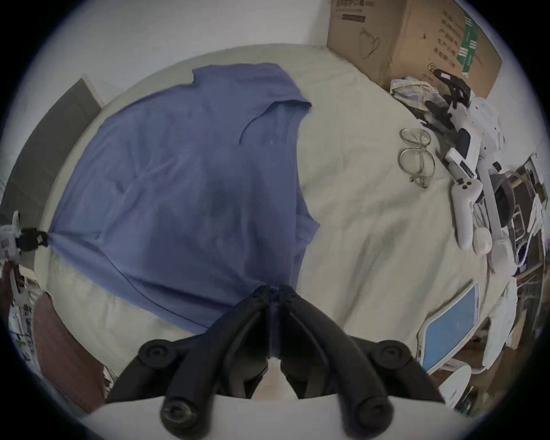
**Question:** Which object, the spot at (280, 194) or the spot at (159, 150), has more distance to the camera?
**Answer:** spot at (159, 150)

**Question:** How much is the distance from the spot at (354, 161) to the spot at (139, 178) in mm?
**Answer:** 272

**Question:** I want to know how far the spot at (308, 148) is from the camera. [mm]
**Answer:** 175

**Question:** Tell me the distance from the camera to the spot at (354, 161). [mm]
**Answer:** 170

